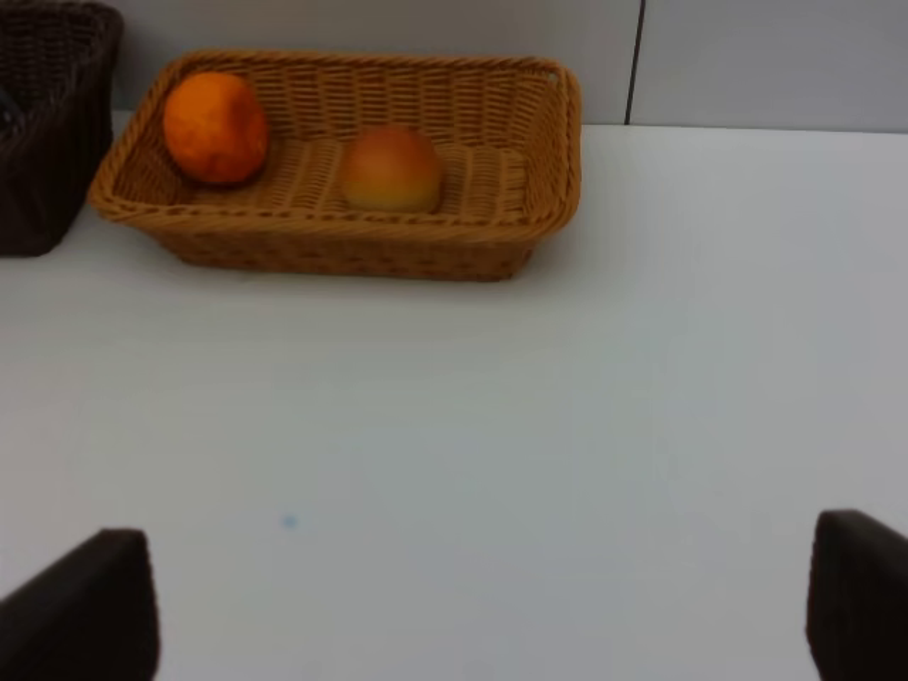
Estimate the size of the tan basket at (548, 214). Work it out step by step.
Actual span ≈ 29.3 cm
Edges: (106, 158), (578, 171)
Span in pixels = √((578 − 106)² + (171 − 158)²) = 472 px
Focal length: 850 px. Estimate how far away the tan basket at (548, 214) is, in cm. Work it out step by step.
Distance = focal length × actual span / span in pixels = 850 × 29.3 / 472 = 52.8 cm
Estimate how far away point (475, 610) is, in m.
0.393
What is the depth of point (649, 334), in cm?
50.9
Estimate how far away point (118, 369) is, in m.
0.506
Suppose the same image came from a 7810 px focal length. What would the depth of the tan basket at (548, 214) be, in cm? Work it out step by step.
Distance = focal length × actual span / span in pixels = 7810 × 29.3 / 472 = 484.8 cm
